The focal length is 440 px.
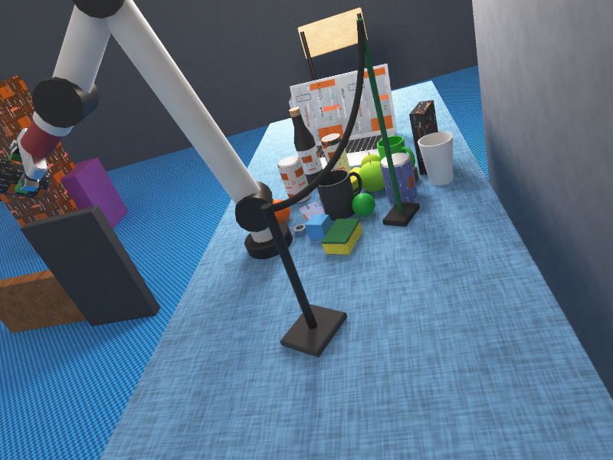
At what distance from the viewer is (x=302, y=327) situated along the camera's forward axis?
0.792 metres

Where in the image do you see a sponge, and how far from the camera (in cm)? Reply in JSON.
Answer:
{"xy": [342, 236], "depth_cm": 97.1}

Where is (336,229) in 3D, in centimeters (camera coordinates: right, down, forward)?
(6.9, -0.1, 100.3)

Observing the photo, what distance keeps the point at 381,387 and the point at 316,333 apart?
159 mm

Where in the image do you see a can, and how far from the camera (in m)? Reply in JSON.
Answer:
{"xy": [401, 177], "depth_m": 1.036}

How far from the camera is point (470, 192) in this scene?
1.037m

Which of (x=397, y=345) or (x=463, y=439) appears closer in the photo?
(x=463, y=439)

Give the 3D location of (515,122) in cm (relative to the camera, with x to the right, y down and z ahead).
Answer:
(69.0, -35.6, 145.0)

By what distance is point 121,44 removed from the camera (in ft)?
2.718

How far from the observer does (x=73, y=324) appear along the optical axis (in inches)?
87.81

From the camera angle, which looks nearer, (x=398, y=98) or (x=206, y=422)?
(x=206, y=422)

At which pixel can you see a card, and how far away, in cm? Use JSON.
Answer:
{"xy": [311, 210], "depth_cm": 119.3}

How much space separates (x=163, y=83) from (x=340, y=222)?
479 millimetres

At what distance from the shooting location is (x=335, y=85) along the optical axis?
150.8 centimetres

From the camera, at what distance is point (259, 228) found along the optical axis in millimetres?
1018

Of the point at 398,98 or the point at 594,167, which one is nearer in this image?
the point at 594,167

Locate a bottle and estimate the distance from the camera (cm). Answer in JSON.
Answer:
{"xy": [306, 146], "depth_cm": 125.9}

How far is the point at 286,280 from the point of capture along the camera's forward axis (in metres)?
0.953

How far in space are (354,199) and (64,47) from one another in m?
0.671

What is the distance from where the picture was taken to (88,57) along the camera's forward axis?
0.812 m

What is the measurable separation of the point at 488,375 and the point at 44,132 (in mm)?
903
